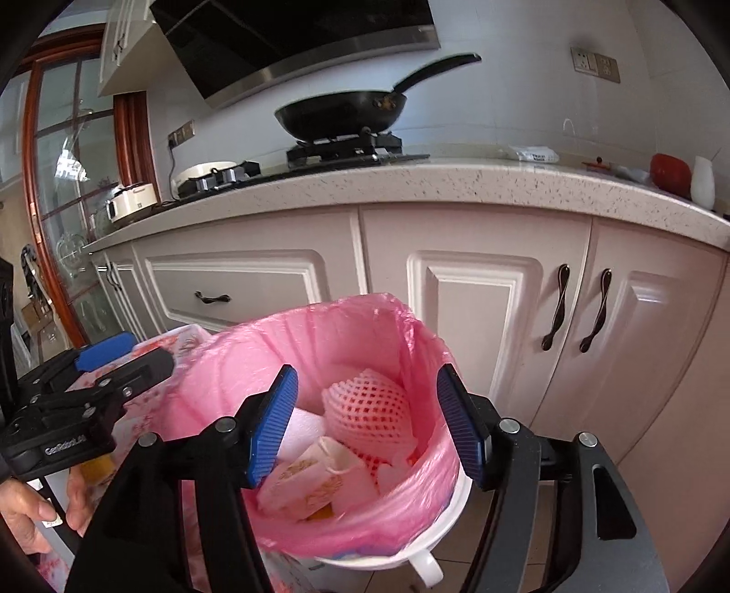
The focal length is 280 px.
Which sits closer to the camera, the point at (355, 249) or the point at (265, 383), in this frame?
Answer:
the point at (265, 383)
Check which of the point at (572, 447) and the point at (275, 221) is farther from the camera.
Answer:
the point at (275, 221)
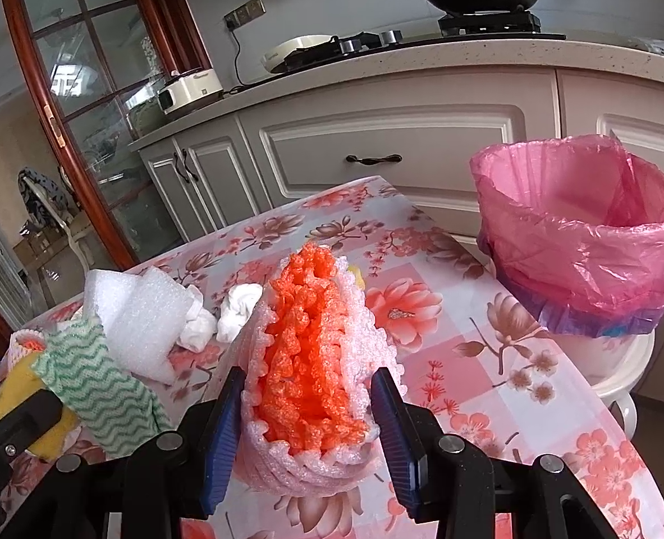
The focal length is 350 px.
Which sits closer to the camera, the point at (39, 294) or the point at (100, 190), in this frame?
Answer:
the point at (100, 190)
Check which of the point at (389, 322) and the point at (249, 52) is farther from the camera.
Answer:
the point at (249, 52)
